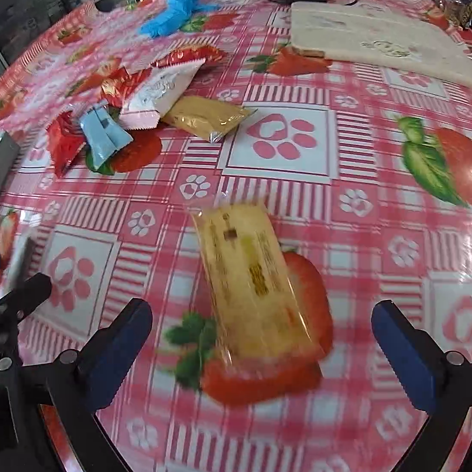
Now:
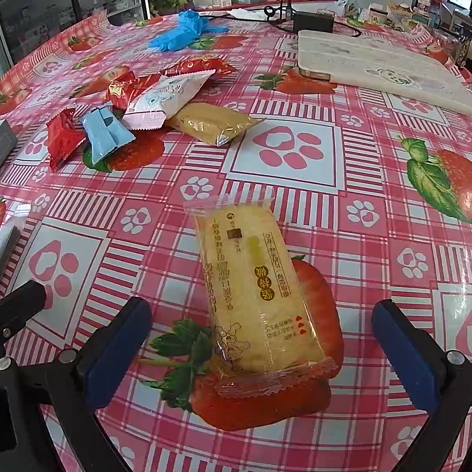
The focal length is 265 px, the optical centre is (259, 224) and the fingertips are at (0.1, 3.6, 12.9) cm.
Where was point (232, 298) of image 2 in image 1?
[229, 294]
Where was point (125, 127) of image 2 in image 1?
[122, 128]
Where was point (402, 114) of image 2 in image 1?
[400, 90]
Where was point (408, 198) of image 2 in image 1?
[402, 183]
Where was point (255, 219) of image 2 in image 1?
[249, 218]
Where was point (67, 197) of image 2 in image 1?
[75, 203]
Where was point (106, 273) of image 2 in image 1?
[119, 274]
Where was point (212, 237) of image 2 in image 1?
[210, 237]
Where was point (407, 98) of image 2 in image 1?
[406, 71]
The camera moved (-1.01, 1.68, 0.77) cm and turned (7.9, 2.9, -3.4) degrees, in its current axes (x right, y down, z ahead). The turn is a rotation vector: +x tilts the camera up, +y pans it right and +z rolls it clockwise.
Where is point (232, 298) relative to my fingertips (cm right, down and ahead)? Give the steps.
Same point in image 1: (229, 294)
Lens distortion: small
With the camera's turn undone = (229, 294) rotated by (-7.9, -2.9, 3.4) degrees = (208, 333)
Disparity in y = 333 - 298 = 35 px
Pixels from centre = 333 - 224 = 109 px
Depth = (focal length * move down - pixels from centre * move ahead) / disparity = (265 * 1.68 - 109 * 0.77) / 35 = (445.2 - 83.93) / 35 = 361.27 / 35 = 10.3 cm
Right of the camera = (x - centre x) * depth / focal length = (232 - 259) * 10.3 / 265 = -1.0 cm
Down from the camera = (y - centre y) * depth / focal length = (298 - 224) * 10.3 / 265 = 2.9 cm
From the fingertips = (right, down, depth) - fingertips = (-1.0, 2.9, 10.3) - (0.1, 3.6, 12.9) = (-1.1, -0.7, -2.6) cm
Would closing now pinch that exact spot? maybe
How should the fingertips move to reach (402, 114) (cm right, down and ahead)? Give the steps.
Same point in image 1: (400, 90)
Lens distortion: too large to triangulate
Estimated depth ≈ 20.5 cm
Right of the camera ≈ 13.3 cm
Down from the camera ≈ -10.2 cm
From the fingertips = (right, down, depth) - fingertips = (13.3, -10.2, 20.5) - (0.1, 3.6, 12.9) = (13.2, -13.8, 7.6) cm
Would closing now pinch that exact spot? no
